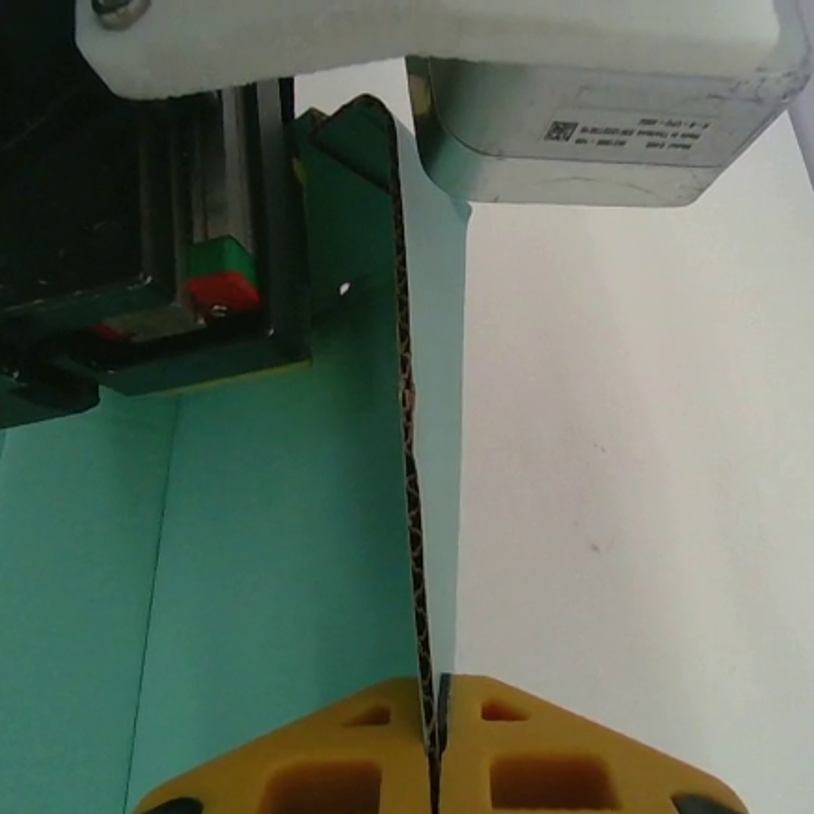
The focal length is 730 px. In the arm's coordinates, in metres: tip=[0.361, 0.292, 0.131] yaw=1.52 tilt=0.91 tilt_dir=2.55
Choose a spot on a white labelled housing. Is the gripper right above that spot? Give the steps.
White labelled housing: at (587, 94)
Where the gripper would land: (208, 692)
Offset right in the picture ≈ -0.015 m, ignoring height (the point only appears right of the landing spot because of the viewpoint)
Offset up in the picture ≈ 0.056 m
Picture right, in the arm's axes = (cos(yaw), sin(yaw)) = (cos(1.52), sin(1.52)) = (0.051, 0.999)
Picture up, in the arm's axes = (-sin(yaw), cos(yaw)) = (-0.999, 0.051)
Move = offset right × picture right + offset up × picture up = -0.015 × (0.051, 0.999) + 0.056 × (-0.999, 0.051) = (-0.057, -0.012) m
Goal = tip + move = (0.361, 0.292) + (-0.057, -0.012) = (0.304, 0.280) m
Length of the move = √((-0.057)² + (-0.012)²) = 0.058 m
Lined up (within 0.02 m)? 0.058 ≥ 0.02, so no
